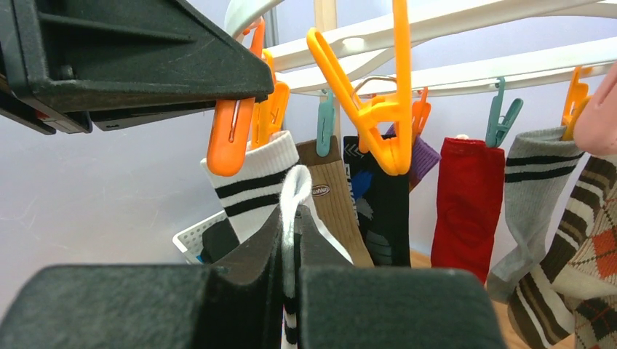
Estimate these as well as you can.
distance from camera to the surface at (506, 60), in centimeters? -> 27.5
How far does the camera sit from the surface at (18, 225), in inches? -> 17.7
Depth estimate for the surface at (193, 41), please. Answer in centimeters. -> 12.5
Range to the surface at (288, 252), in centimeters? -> 9.8
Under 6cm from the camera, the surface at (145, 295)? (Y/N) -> Y.
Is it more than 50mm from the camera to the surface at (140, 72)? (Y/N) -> Y.
